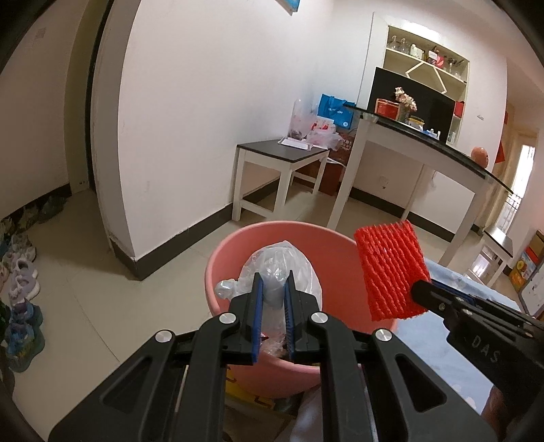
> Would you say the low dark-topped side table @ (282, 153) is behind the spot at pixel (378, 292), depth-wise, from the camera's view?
Yes
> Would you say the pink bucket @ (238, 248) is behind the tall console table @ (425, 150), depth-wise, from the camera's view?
No
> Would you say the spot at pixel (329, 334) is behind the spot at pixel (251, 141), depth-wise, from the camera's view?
No
